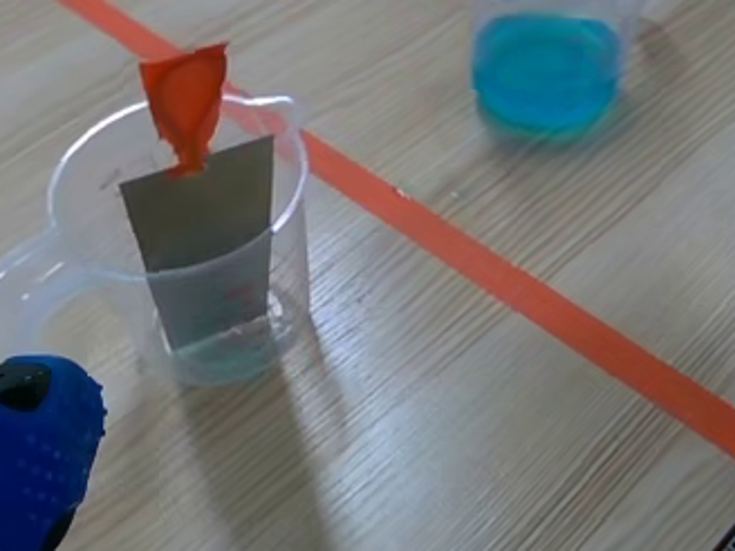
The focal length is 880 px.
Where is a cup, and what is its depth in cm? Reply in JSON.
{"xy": [550, 43], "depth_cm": 40.7}
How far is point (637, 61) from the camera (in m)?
0.483
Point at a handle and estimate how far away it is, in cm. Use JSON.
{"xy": [32, 278], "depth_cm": 38.9}
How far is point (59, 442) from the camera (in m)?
0.103
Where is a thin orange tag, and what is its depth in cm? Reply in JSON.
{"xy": [182, 83], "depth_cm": 19.8}
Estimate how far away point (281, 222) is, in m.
0.304
